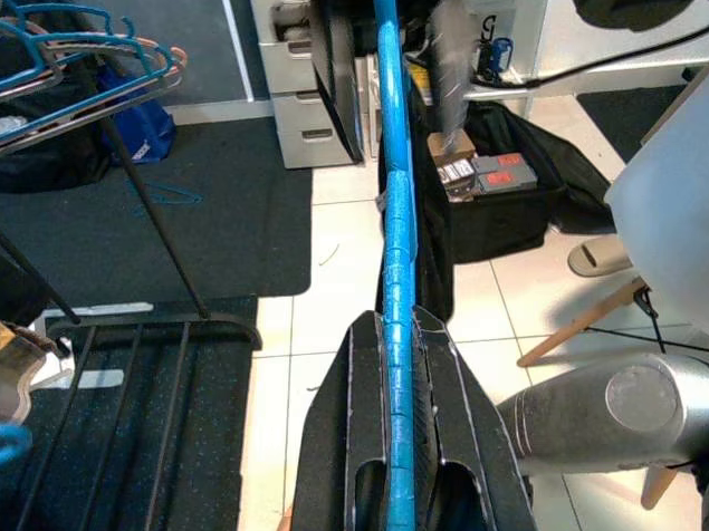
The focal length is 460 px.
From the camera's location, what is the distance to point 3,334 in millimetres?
407

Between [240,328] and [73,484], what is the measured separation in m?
0.455

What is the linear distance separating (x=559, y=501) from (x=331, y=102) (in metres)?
0.962

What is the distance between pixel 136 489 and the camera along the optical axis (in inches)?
34.68

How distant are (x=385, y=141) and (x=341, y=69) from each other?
0.165 ft

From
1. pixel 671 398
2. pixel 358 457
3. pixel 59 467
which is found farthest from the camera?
pixel 59 467

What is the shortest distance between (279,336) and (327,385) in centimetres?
110.2

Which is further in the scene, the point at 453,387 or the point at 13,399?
the point at 13,399

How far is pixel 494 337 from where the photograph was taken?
3.742 ft

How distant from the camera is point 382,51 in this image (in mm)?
116

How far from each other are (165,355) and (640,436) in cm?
103.4

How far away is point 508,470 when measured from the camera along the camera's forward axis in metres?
0.065

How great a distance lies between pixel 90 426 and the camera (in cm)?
97.7

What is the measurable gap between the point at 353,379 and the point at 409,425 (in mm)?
12

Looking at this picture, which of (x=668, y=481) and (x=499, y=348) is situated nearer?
(x=668, y=481)

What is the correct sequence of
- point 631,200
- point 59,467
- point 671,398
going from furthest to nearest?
point 59,467 > point 631,200 > point 671,398

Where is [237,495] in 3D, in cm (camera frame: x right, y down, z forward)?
(-22.9, 45.2, 88.4)

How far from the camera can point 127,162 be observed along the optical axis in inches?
25.61

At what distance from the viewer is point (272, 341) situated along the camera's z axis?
3.757 ft

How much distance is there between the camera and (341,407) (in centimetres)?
7.5

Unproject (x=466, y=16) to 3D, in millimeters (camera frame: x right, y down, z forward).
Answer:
(38, -84, 151)

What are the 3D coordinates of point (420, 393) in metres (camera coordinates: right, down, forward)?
(0.011, 0.022, 0.077)

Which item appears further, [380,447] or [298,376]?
[298,376]
